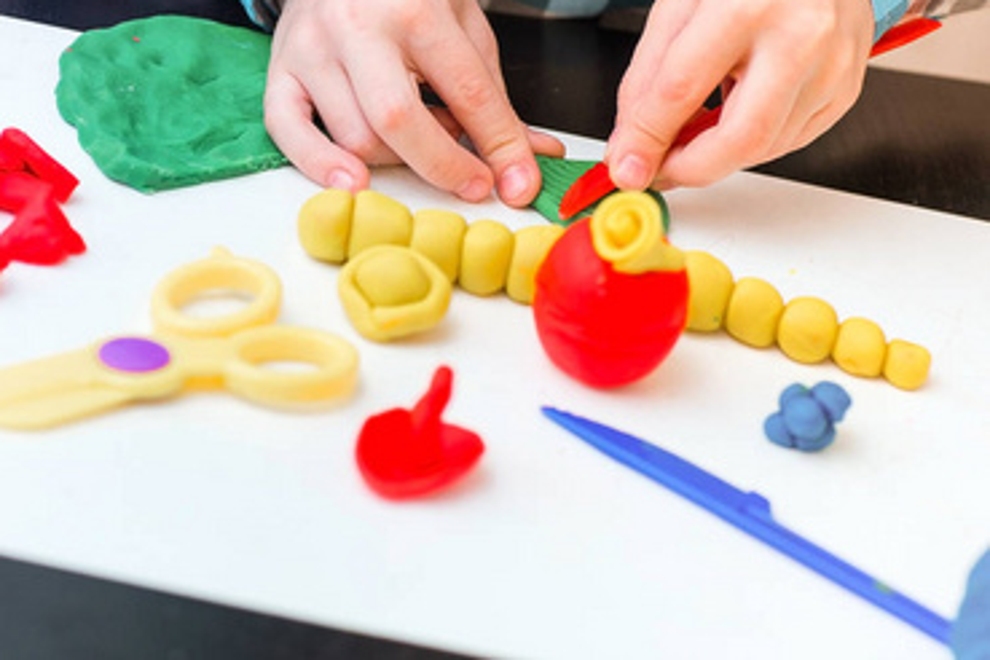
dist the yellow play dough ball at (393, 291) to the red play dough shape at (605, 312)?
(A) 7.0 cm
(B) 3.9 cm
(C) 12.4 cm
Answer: A
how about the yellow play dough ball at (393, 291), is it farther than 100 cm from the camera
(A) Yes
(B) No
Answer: B
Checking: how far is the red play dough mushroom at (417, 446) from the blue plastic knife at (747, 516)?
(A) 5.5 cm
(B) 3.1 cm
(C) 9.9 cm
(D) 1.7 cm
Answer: C
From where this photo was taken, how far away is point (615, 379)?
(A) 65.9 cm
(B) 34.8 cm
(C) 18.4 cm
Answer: A
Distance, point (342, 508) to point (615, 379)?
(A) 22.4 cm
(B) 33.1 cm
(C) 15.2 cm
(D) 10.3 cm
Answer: D
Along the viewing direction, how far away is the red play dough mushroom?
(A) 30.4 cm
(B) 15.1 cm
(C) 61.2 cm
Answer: C
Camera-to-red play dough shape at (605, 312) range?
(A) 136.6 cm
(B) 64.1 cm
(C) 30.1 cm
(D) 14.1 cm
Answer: B
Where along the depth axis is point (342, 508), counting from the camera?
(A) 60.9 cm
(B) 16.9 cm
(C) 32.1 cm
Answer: A
